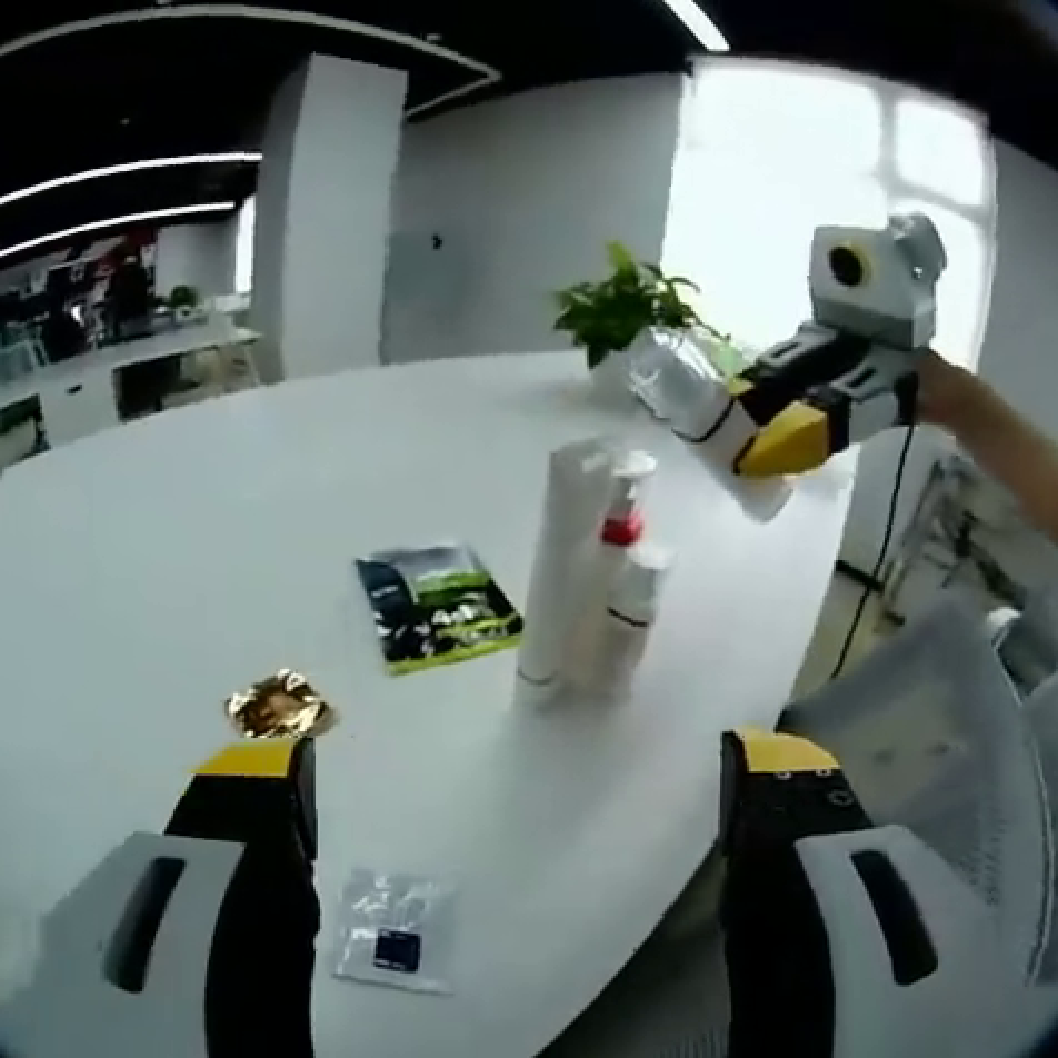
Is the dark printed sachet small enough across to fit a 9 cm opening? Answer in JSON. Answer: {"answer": false}
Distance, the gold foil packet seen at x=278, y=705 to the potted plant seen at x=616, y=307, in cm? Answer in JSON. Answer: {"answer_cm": 103.7}
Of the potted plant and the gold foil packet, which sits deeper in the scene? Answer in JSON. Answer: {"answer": "potted plant"}
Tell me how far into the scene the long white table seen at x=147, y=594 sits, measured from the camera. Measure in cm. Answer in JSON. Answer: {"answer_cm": 35.1}
